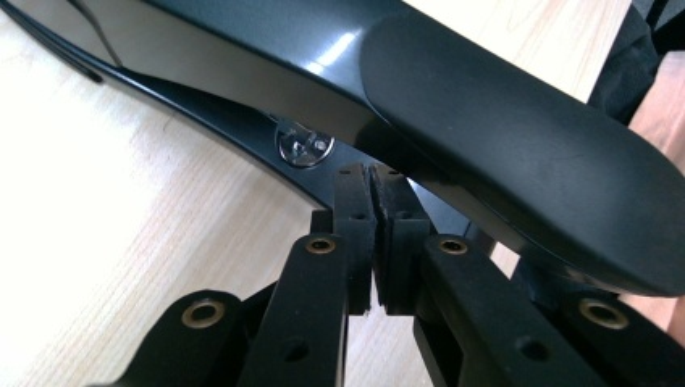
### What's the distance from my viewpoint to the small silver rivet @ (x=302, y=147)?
155 mm

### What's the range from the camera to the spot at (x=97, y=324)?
134 mm

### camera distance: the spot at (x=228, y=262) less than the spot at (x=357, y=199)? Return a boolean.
false

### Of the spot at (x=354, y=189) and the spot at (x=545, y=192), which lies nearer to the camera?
the spot at (x=545, y=192)

